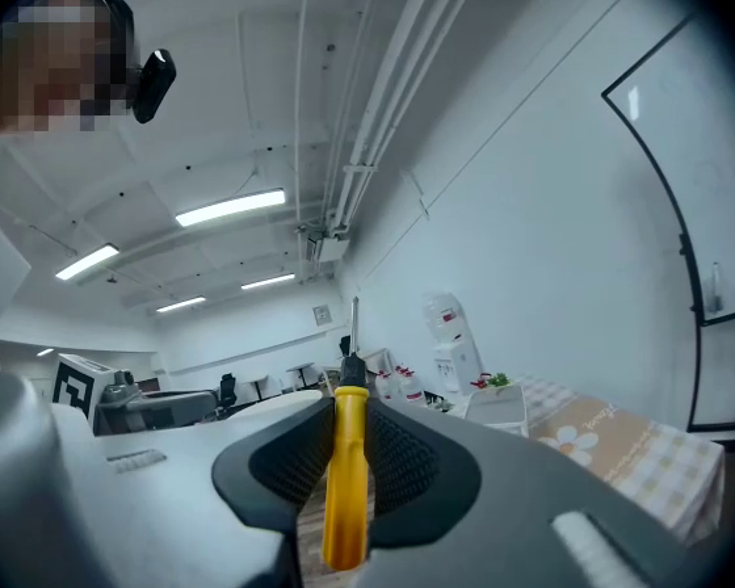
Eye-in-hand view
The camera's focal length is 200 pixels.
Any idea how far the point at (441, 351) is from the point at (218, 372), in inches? 204.0 inches
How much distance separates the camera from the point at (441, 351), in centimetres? 168.1 centimetres
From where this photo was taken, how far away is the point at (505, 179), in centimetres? 104.6 centimetres
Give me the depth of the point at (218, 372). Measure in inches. 158.7 inches
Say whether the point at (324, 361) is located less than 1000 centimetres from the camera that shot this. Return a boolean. true
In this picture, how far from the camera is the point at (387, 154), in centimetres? 206.4 centimetres
